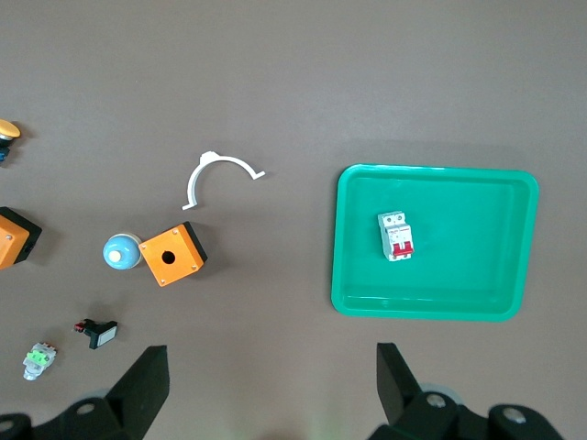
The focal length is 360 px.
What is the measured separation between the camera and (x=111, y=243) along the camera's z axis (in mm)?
593

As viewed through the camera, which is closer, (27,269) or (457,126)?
(457,126)

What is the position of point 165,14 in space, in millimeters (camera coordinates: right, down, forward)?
(-208, -332, 563)

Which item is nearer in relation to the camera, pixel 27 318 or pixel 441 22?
pixel 441 22

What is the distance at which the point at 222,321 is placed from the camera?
65.4 centimetres

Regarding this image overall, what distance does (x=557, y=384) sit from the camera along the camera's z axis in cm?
67.1

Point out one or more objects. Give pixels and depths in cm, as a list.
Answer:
- green tray (366, 298): 63.6 cm

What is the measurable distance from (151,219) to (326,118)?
348mm

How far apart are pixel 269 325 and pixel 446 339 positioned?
12.99 inches

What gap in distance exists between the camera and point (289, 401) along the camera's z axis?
682mm

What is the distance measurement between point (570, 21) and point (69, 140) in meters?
0.842

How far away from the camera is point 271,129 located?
0.593 m

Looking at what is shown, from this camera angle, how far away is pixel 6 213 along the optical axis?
60.7 cm

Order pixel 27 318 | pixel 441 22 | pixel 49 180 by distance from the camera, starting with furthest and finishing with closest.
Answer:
pixel 27 318 > pixel 49 180 > pixel 441 22

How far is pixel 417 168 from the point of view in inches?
22.84

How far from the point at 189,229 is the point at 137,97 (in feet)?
0.773

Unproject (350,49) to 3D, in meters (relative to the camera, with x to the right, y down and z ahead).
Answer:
(0.089, -0.279, 0.570)

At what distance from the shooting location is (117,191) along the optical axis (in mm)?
613
